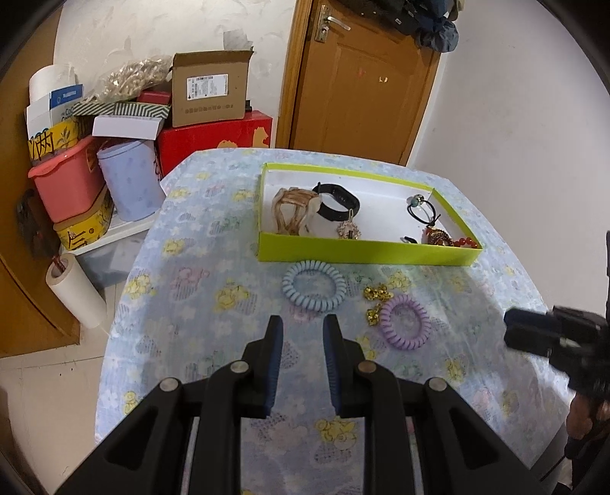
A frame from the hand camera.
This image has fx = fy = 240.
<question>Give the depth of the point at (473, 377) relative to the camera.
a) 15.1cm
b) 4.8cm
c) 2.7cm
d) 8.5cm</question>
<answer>a) 15.1cm</answer>
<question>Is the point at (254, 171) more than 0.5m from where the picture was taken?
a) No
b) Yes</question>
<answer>a) No</answer>
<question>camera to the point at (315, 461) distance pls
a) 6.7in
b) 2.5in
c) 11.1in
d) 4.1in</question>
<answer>d) 4.1in</answer>
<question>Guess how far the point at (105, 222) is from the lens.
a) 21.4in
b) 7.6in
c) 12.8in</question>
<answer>a) 21.4in</answer>
